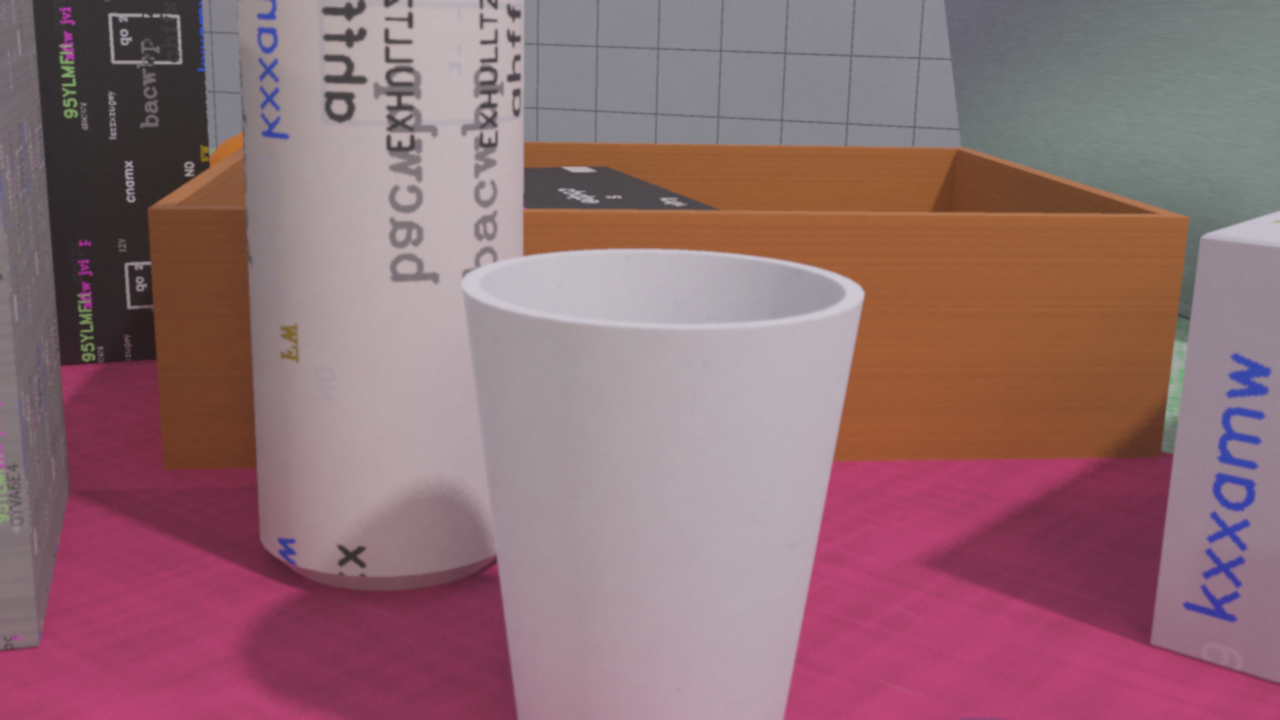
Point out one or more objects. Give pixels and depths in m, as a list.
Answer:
- cup [657, 472]: 0.222 m

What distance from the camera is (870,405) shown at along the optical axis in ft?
1.402

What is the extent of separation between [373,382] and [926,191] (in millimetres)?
361

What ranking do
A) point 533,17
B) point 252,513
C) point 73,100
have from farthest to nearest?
point 533,17
point 73,100
point 252,513

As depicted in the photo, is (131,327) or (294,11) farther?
(131,327)

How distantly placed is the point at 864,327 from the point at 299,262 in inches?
7.11

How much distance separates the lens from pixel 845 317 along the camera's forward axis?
230 mm

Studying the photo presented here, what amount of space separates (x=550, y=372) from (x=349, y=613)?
0.120m

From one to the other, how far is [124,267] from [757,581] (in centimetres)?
35.4

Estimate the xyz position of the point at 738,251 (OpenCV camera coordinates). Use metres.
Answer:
(0.028, -0.031, 0.411)

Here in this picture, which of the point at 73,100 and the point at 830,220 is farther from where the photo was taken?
the point at 73,100

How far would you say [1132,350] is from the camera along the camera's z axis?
43.2 cm

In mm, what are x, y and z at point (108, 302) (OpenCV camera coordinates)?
(-192, -21, 515)

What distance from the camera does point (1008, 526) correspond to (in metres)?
0.380

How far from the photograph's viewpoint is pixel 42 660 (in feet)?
0.955

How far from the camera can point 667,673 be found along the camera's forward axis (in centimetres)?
23.6

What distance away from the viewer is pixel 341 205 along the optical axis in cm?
30.1

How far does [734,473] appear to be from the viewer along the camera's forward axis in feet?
0.738
